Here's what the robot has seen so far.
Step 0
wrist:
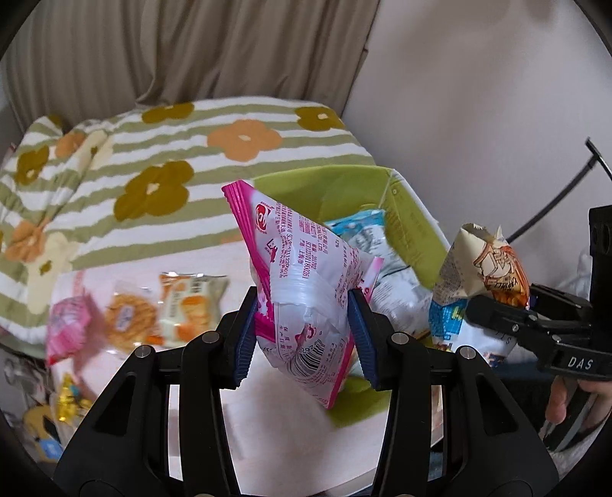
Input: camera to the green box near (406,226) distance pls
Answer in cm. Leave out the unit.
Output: 35.7
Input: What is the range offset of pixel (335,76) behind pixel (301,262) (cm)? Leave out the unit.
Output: 104.1
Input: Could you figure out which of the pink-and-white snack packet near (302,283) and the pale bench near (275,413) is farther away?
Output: pale bench
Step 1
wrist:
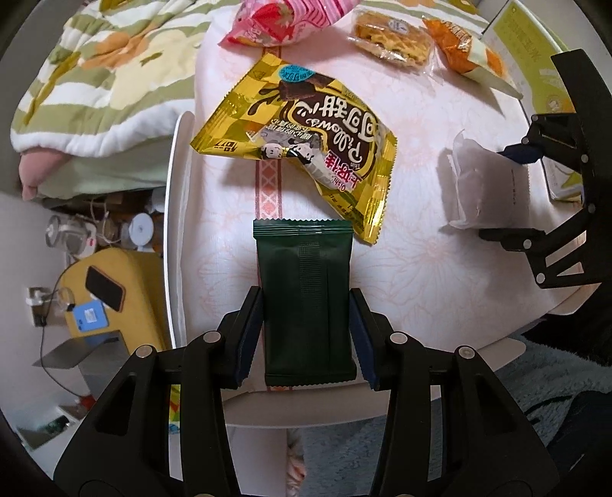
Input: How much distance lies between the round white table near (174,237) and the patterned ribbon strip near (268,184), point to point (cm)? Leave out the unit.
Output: 7.4
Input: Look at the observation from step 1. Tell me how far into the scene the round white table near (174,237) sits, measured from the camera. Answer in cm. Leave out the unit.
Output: 12.0
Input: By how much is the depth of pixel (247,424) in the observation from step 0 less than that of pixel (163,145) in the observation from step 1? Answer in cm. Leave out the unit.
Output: 20.6
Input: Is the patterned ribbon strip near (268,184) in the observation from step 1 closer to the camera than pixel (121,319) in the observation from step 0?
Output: Yes
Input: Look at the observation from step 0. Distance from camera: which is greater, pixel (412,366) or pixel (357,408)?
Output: pixel (357,408)
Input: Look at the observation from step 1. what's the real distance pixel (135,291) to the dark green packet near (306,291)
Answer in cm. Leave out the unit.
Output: 58.1
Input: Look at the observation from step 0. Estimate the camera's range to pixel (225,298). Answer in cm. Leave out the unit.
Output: 33.6
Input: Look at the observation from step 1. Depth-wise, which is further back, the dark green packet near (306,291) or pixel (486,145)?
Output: pixel (486,145)
